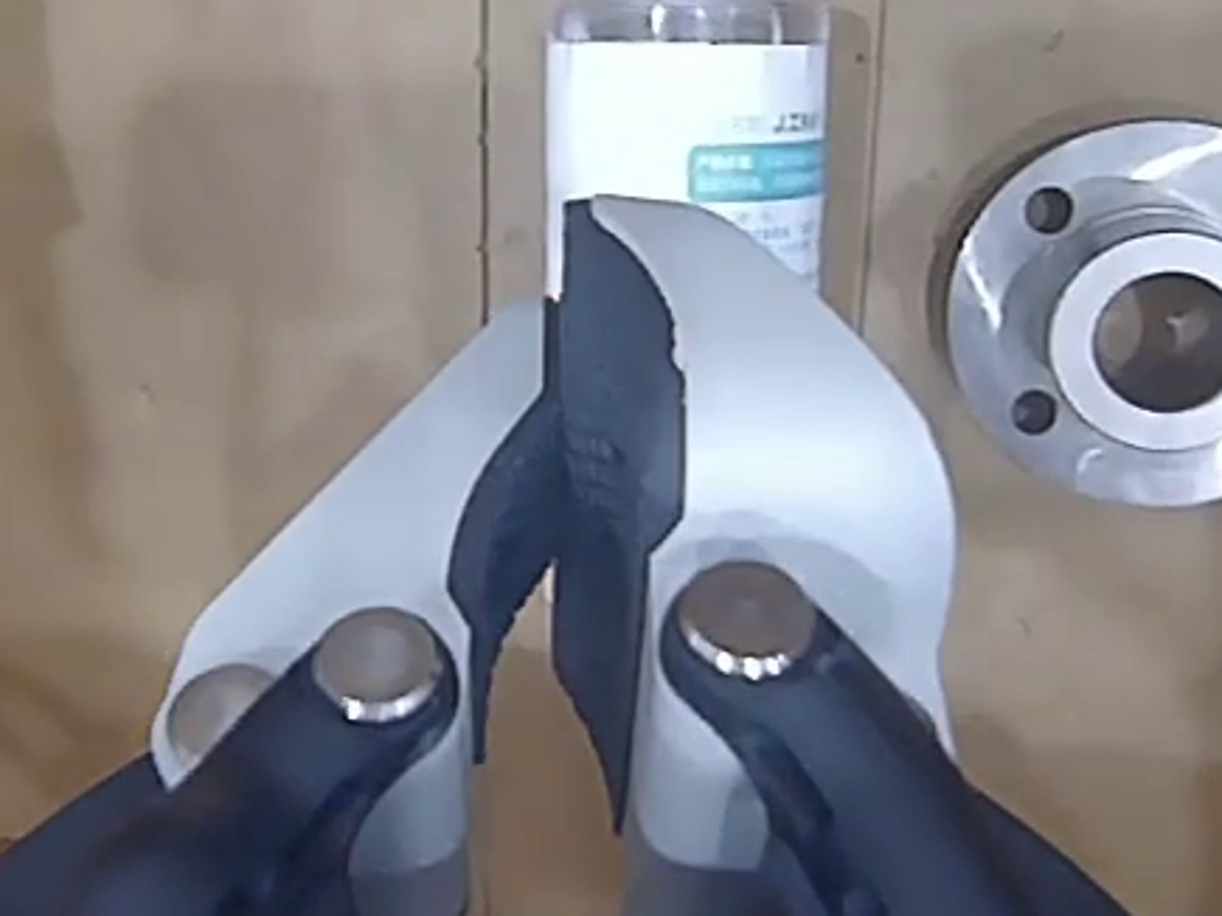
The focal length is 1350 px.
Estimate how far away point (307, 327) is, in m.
0.232
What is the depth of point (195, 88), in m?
0.229
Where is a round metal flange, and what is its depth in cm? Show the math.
Location: (1158, 293)
Edge pixels: (1123, 500), (1187, 121)
Apparent size = sqrt((1187 - 1123)^2 + (500 - 121)^2) = 384 px
True size ≈ 5.5 cm
Distance from the camera = focal length * true size / apparent size = 1350 * 5.5 / 384 = 19.3 cm
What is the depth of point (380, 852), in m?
0.082
